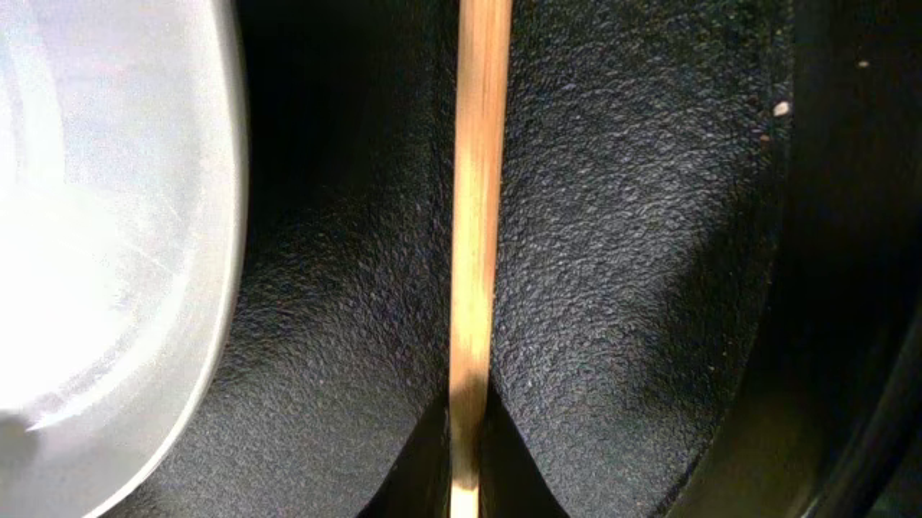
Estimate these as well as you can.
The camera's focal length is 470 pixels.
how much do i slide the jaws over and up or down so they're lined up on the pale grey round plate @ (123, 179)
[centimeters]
left by 5.6 centimeters, up by 5.1 centimeters
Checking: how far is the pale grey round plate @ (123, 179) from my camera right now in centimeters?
7.8 centimeters
